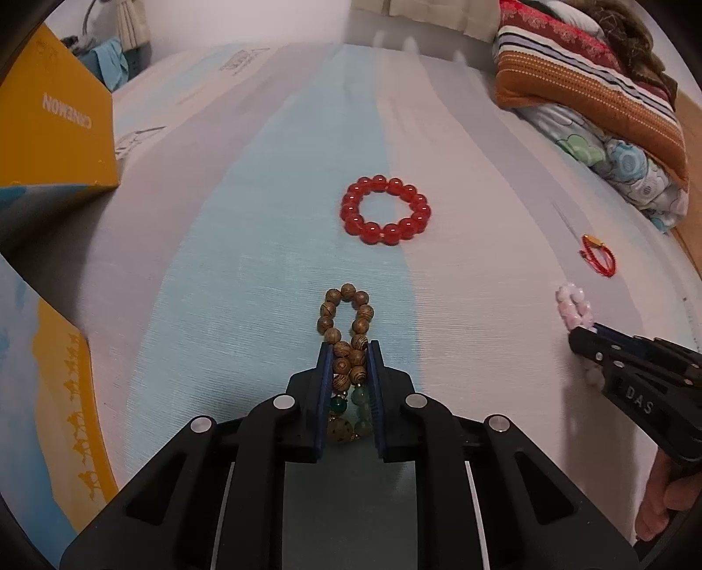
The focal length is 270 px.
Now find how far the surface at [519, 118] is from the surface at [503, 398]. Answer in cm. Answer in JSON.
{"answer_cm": 75.9}

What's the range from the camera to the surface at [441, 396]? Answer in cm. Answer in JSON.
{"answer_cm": 12.1}

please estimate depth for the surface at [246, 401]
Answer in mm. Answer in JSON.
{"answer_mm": 109}

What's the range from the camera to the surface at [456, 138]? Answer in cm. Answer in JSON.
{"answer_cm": 31.9}

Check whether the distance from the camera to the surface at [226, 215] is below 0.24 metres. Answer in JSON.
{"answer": true}

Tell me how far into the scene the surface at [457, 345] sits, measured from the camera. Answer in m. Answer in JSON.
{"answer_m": 0.137}

